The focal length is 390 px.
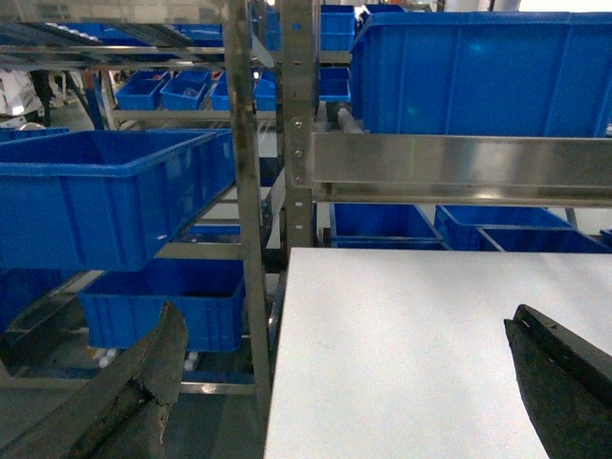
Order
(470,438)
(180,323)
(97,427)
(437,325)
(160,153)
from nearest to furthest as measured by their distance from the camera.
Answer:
(97,427)
(180,323)
(470,438)
(437,325)
(160,153)

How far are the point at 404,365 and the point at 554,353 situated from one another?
35.8 centimetres

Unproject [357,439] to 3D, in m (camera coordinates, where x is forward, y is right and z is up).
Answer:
(0.345, 0.038, -0.180)

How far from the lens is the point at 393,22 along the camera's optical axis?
0.482 m

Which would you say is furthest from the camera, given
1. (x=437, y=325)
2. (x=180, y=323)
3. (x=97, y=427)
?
(x=437, y=325)

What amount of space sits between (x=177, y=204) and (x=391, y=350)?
49.8 cm

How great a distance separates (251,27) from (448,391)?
0.568m

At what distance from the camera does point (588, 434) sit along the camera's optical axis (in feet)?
0.237

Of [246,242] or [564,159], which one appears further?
[246,242]

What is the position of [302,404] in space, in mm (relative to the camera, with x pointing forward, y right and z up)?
(376, -11, -162)

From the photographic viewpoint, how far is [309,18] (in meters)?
0.573

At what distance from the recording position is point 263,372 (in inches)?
35.90

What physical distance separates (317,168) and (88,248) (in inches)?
14.77

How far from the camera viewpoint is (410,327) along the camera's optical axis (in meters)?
0.471

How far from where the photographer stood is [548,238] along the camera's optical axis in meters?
1.284

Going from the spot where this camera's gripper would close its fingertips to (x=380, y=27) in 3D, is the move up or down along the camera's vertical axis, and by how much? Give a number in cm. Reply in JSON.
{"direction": "up", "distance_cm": 29.3}

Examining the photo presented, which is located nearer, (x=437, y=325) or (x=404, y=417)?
(x=404, y=417)

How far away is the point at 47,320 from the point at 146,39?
2.653 ft

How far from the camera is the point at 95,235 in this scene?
590mm

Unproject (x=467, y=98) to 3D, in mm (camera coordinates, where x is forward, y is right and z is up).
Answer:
(509, 202, 186)

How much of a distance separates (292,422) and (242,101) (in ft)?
1.577

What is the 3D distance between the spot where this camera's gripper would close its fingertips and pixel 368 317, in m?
0.398

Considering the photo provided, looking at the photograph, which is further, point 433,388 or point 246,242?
point 246,242

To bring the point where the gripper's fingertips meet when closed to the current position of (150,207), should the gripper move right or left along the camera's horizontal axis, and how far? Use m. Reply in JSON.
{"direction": "left", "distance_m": 0.274}

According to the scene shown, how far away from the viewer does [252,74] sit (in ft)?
2.028

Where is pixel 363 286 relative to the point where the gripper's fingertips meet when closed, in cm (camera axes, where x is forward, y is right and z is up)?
(44.2, 6.1, -4.5)

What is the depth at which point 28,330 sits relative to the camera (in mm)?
1031
